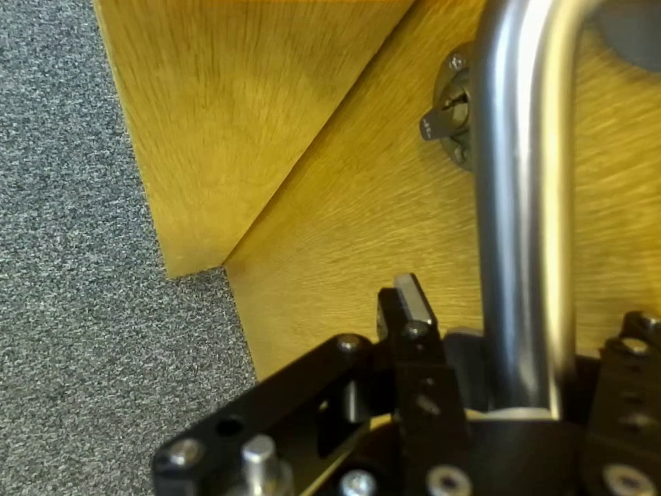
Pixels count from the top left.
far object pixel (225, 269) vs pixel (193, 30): Pixel (225, 269)
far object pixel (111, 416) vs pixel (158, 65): Pixel (111, 416)
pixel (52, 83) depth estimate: 0.999 meters
